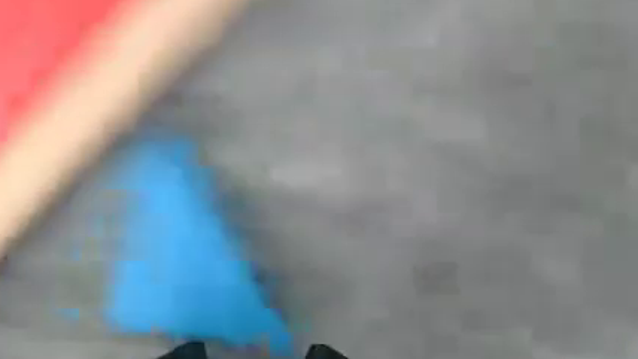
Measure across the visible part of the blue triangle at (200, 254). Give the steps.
Actual size ≈ 3.3 cm
Edge pixels: (197, 338), (204, 166)
Size in the image = √((204 - 197)² + (338 - 166)²) = 172 px
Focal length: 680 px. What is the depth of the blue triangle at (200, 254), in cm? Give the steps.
Distance from the camera = focal length · actual size / size in the image = 680 · 3.3 / 172 = 13.0 cm
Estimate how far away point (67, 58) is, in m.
0.104
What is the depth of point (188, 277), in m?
0.125
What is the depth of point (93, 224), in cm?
12.1
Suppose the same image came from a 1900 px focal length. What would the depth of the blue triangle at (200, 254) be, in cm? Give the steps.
Distance from the camera = focal length · actual size / size in the image = 1900 · 3.3 / 172 = 36.5 cm
